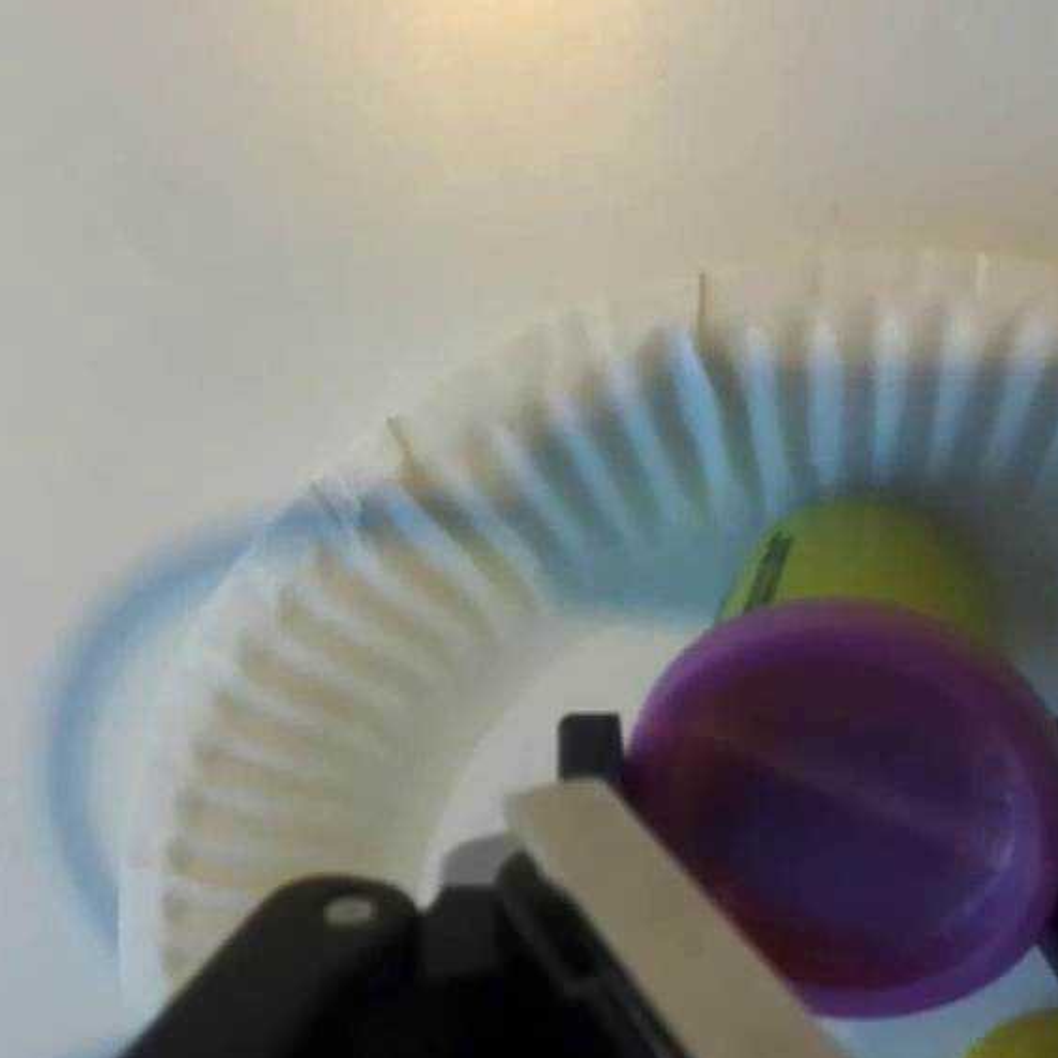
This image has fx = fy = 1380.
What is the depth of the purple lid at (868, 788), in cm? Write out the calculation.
Actual span ~ 4.8 cm
Opposite edges: (721, 624), (1019, 957)
Span in the image = sqrt((1019 - 721)**2 + (957 - 624)**2) = 447 px
Distance = focal length * actual span / span in the image = 1380 * 4.8 / 447 = 14.8 cm
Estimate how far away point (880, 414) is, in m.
0.183
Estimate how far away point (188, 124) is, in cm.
19.5
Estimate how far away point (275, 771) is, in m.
0.206
